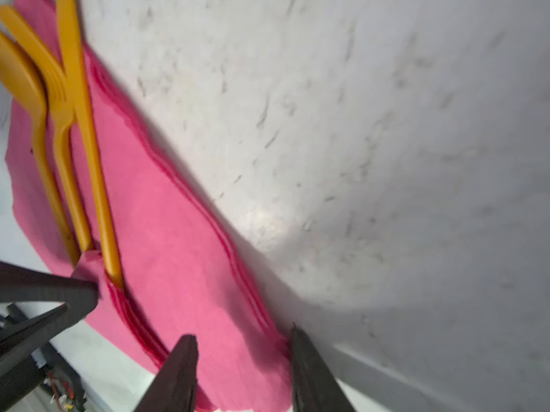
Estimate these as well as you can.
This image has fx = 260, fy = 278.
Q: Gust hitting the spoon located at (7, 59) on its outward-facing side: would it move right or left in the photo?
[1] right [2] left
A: 1
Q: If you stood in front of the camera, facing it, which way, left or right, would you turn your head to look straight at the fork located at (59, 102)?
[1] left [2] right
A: 2
